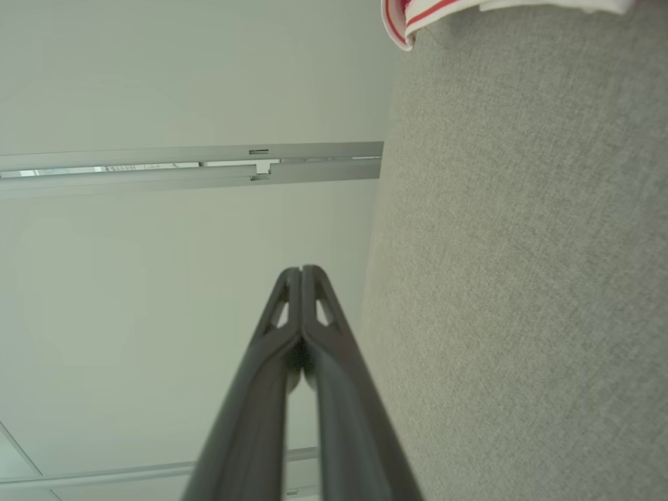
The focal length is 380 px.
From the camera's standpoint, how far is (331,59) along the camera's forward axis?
1.907ft

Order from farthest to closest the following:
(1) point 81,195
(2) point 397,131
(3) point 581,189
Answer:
(1) point 81,195
(2) point 397,131
(3) point 581,189

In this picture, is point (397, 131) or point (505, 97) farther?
point (397, 131)

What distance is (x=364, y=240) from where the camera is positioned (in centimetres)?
77.6

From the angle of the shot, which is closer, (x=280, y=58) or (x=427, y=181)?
(x=427, y=181)

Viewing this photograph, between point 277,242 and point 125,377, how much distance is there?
1.660 ft

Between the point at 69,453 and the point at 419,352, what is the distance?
1.132m

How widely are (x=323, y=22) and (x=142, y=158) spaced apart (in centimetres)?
34.9

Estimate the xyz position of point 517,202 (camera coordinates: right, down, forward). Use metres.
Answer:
(0.088, -0.024, 0.195)

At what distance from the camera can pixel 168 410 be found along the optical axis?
929 millimetres

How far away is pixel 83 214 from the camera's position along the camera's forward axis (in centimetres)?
60.8

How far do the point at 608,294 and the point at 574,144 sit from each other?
0.060 m

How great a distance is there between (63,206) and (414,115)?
0.599 metres

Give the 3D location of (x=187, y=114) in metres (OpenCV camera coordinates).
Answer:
(-0.227, -0.213, 0.563)

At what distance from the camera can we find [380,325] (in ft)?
1.335

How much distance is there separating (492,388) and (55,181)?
26.31 inches

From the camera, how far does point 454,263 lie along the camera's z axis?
252 millimetres

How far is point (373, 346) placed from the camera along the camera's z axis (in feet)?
1.435

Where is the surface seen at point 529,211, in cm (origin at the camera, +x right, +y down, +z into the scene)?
(9.1, -1.8, 18.7)

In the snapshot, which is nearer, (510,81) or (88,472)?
(510,81)

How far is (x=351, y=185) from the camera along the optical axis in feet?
2.307

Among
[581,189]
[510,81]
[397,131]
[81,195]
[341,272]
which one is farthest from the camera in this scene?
[341,272]

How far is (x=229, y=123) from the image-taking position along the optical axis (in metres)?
0.589
